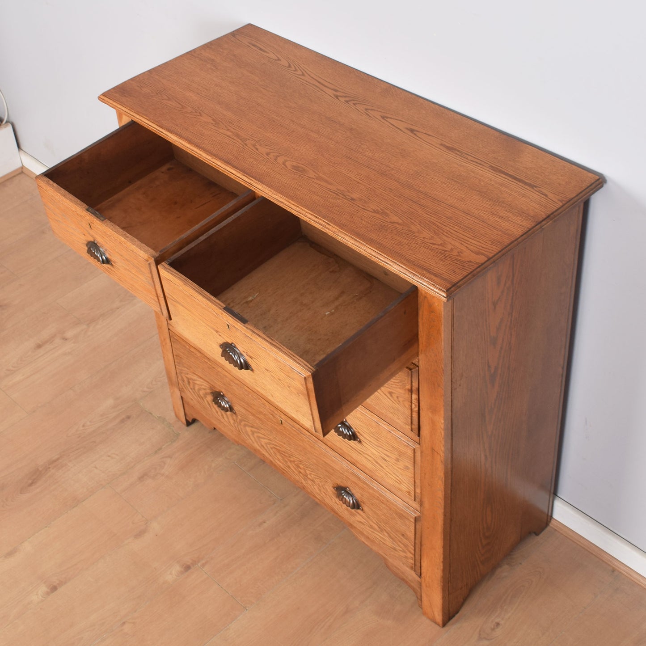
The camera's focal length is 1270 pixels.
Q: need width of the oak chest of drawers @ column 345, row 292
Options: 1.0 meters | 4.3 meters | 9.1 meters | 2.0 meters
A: 1.0 meters
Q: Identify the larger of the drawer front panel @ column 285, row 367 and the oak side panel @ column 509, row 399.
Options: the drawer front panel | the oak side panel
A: the oak side panel
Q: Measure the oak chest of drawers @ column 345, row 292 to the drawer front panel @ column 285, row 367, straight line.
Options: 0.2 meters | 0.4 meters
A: 0.4 meters
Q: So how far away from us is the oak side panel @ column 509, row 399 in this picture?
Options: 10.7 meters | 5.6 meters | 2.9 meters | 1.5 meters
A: 2.9 meters
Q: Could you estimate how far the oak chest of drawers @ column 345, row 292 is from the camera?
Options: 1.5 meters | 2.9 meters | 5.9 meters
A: 2.9 meters
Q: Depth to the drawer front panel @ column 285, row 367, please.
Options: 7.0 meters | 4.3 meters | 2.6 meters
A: 2.6 meters
